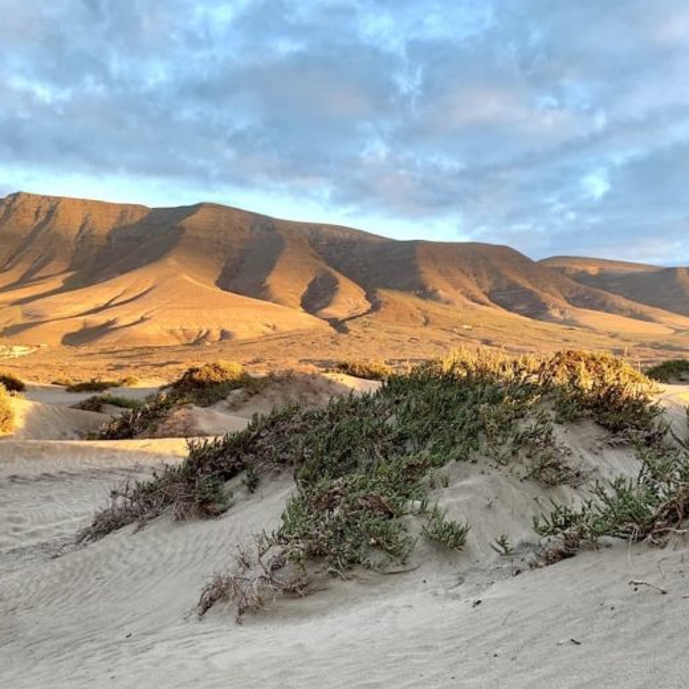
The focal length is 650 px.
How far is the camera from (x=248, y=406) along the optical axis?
22250mm

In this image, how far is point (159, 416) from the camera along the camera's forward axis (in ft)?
61.4

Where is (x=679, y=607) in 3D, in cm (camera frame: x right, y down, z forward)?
(160, 125, 313)

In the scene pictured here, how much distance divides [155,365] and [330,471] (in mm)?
43098

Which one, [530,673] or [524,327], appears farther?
[524,327]

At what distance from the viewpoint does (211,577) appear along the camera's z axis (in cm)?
586

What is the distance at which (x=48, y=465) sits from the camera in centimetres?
1358

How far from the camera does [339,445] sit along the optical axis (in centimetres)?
784

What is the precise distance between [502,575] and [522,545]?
84 cm

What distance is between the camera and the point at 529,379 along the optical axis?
871 cm

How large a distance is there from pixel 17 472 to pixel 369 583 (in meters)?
10.3

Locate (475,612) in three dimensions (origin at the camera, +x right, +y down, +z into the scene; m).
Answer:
(0.79, 1.62, 3.97)

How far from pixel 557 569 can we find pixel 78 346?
71.0 metres

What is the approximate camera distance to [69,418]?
20.7 metres

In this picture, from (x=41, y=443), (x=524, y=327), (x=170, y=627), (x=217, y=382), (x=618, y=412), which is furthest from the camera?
(x=524, y=327)

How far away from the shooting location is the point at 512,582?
439 cm

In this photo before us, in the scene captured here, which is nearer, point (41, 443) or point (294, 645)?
point (294, 645)

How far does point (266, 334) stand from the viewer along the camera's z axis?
73.1m

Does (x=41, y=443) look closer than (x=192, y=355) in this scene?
Yes

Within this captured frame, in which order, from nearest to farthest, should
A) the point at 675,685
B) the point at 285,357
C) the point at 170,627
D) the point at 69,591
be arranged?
the point at 675,685 < the point at 170,627 < the point at 69,591 < the point at 285,357

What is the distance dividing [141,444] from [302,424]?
7.87 metres

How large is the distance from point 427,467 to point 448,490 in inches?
19.8

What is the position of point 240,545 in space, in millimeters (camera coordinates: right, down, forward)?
(-1019, 1967, 6427)
